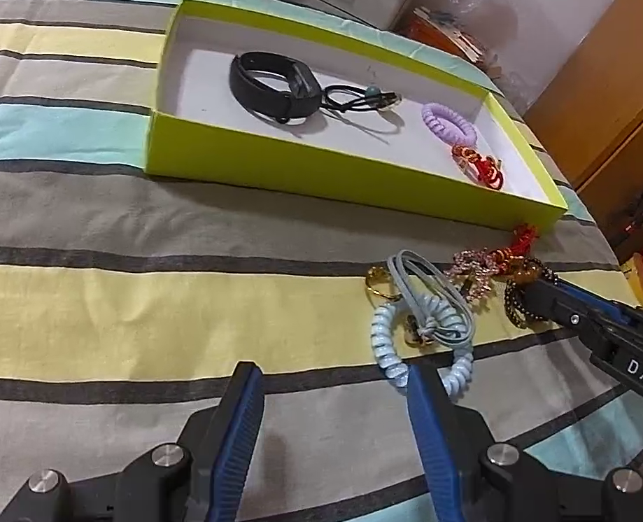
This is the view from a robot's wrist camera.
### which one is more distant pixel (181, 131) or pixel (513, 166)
Pixel (513, 166), by depth.

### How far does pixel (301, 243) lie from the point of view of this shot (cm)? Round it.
Approximately 20 centimeters.

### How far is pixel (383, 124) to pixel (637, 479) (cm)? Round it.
Estimated: 28 centimeters.

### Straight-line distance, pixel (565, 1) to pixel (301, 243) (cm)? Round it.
It comes to 169 centimeters.

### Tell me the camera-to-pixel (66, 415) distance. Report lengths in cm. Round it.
I'd estimate 12 centimeters.

